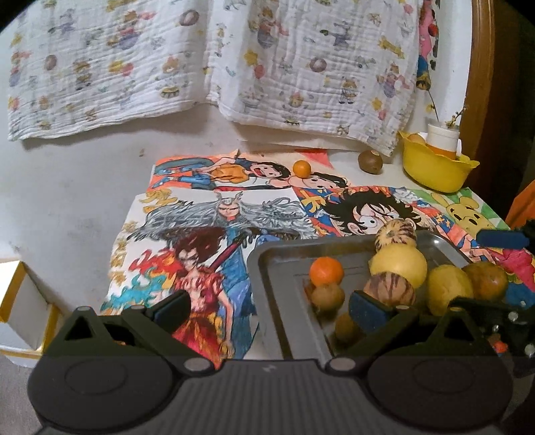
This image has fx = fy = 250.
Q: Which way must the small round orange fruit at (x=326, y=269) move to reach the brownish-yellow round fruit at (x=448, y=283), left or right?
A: right
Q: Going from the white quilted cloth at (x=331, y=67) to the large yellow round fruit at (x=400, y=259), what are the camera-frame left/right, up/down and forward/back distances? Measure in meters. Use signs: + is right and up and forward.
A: 0.001, -0.358, -0.195
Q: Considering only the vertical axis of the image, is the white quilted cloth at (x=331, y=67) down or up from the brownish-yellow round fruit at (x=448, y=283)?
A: up
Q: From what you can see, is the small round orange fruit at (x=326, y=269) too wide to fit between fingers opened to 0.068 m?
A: no
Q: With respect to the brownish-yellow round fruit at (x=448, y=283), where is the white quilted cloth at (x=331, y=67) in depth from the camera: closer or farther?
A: farther
